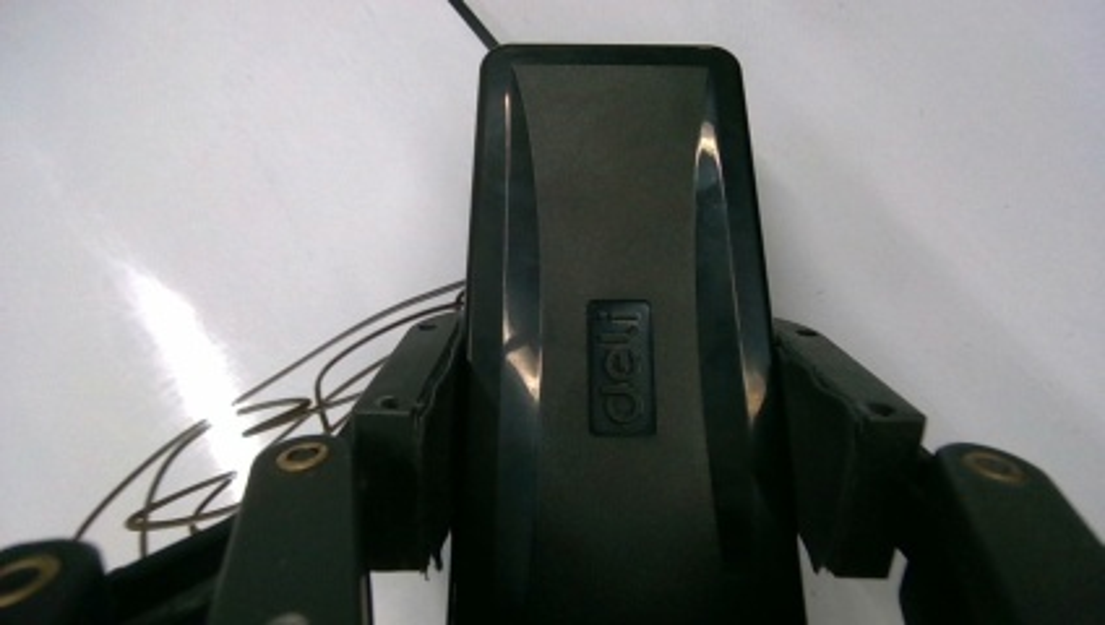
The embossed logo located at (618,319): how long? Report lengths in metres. ~0.019 metres
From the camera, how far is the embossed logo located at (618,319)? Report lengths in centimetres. ~8.1 centimetres
